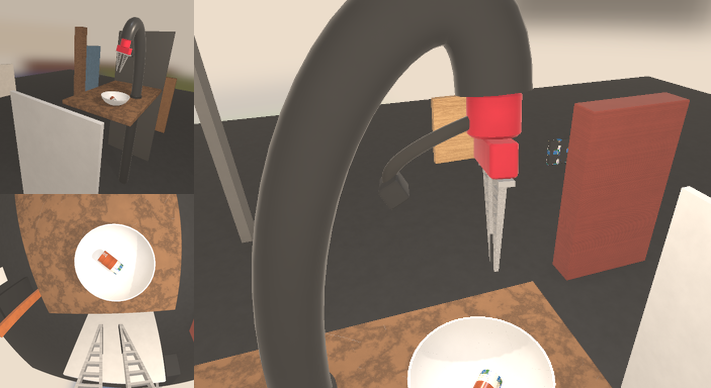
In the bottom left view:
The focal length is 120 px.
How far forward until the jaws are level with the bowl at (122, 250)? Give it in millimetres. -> Around 216 mm to go.
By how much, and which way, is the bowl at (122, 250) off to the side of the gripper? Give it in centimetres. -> Approximately 4.5 cm right.
